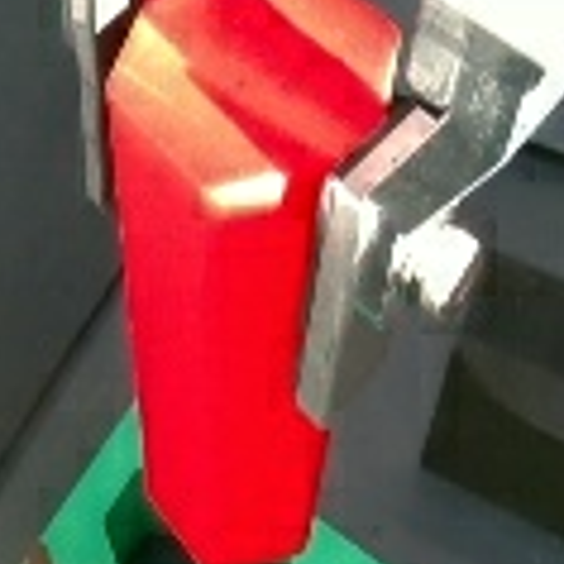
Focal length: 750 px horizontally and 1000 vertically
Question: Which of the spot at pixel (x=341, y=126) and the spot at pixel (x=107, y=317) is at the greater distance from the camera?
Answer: Seen from the camera, of the spot at pixel (x=341, y=126) and the spot at pixel (x=107, y=317) the further one is the spot at pixel (x=107, y=317).

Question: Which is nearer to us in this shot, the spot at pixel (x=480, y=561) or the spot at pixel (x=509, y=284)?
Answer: Of the spot at pixel (x=480, y=561) and the spot at pixel (x=509, y=284), the one in front from the camera's view is the spot at pixel (x=480, y=561).

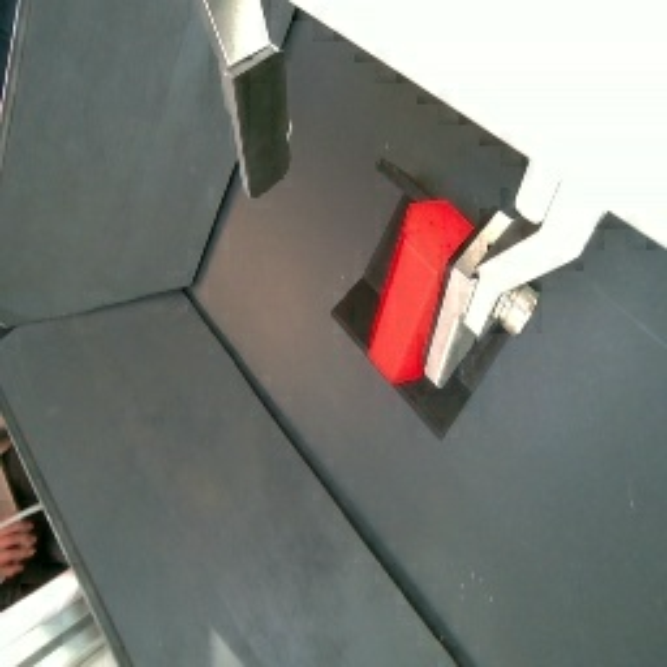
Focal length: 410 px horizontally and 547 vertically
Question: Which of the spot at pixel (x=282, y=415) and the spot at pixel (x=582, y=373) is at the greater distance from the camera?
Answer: Seen from the camera, of the spot at pixel (x=282, y=415) and the spot at pixel (x=582, y=373) the further one is the spot at pixel (x=282, y=415).

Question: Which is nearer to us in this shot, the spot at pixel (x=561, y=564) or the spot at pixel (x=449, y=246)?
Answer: Of the spot at pixel (x=561, y=564) and the spot at pixel (x=449, y=246), the one in front from the camera's view is the spot at pixel (x=449, y=246).

